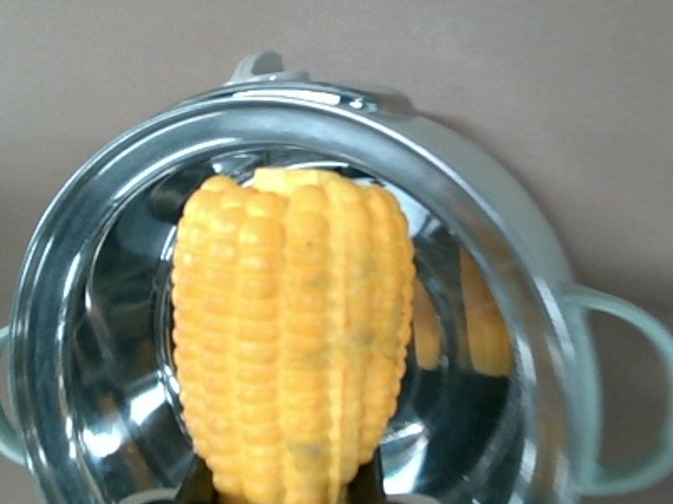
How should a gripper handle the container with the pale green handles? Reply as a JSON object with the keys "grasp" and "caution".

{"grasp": "hold it by the side handles", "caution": "keep it level so that nothing tips out"}

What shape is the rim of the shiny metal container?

Round

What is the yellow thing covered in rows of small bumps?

A corn cob, possibly a toy

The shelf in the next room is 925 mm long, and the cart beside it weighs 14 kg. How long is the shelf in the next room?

925 mm

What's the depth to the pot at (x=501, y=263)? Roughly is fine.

About 0.21 m.

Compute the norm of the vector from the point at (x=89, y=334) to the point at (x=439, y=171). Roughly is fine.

About 0.18 m.

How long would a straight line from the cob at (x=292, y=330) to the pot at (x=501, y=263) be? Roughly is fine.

About 0.10 m.

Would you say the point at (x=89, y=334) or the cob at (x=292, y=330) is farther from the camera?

The point at (x=89, y=334).

